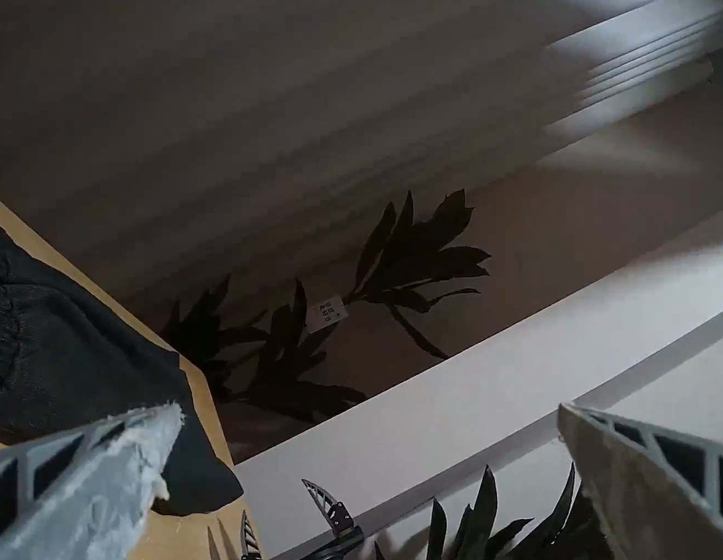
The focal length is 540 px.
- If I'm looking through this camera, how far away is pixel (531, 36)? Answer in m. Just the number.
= 1.427
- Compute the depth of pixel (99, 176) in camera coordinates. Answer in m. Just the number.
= 1.163
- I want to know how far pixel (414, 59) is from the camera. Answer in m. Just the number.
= 1.320
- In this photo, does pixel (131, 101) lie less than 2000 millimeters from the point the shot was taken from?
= yes
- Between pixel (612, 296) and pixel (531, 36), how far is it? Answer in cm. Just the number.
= 76.5
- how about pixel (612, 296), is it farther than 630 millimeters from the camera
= yes
